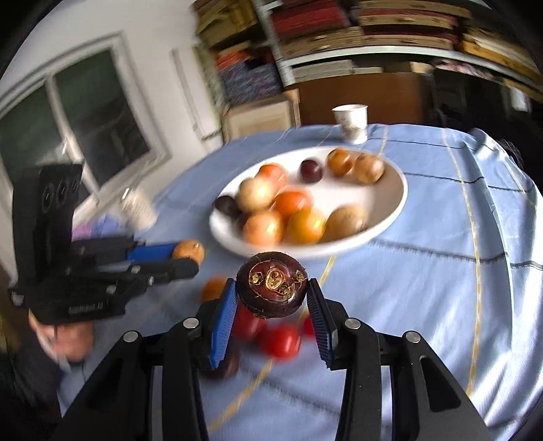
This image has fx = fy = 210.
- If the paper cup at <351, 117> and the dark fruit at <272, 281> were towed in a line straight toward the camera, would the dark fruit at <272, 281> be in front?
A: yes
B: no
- A
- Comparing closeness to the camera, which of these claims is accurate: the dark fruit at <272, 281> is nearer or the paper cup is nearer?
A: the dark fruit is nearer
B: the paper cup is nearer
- A
